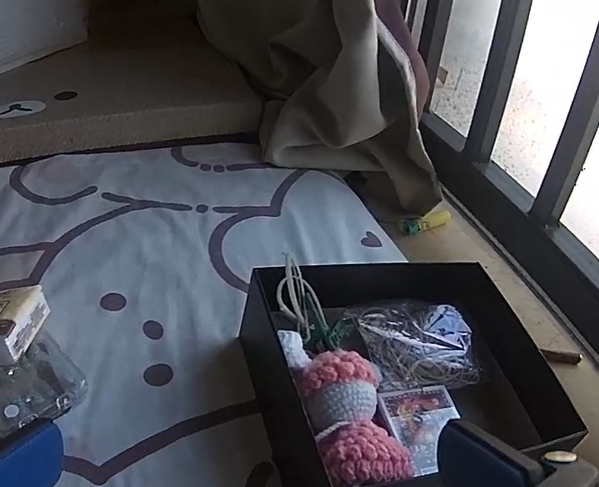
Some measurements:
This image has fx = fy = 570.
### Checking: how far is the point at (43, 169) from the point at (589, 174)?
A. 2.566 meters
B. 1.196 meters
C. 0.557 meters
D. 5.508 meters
C.

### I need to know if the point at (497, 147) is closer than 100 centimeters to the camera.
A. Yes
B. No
A.

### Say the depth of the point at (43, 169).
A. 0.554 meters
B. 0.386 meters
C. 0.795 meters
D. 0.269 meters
A.

